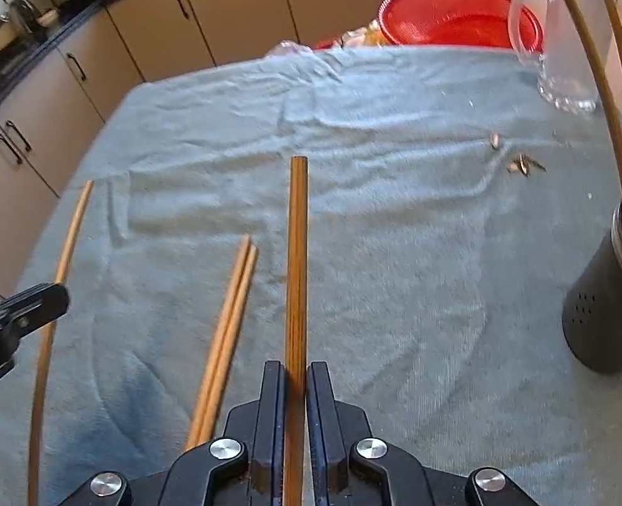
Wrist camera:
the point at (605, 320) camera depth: 173 mm
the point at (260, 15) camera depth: 1251 mm
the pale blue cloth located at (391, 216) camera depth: 302 mm
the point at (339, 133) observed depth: 372 mm
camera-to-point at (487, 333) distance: 234 mm
